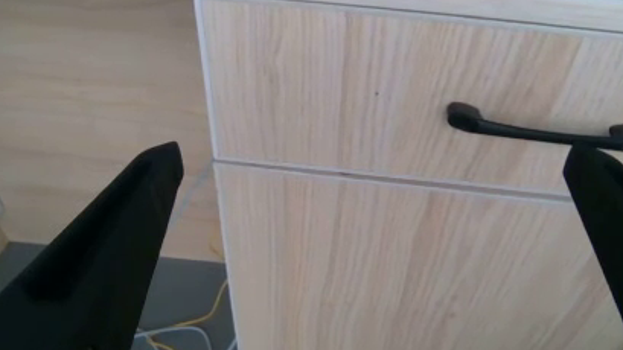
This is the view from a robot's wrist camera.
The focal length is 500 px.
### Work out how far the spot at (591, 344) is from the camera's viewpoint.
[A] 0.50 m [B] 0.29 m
A

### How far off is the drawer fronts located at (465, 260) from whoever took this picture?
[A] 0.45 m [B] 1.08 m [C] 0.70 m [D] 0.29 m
A

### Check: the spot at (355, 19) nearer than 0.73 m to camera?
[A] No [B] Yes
B

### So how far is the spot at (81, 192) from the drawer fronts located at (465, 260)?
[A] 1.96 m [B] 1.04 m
B

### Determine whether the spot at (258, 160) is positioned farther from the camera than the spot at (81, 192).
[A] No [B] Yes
A

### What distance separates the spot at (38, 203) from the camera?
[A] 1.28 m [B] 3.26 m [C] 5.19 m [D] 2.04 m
A

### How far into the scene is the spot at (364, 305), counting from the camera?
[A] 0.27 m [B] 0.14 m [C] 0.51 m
C

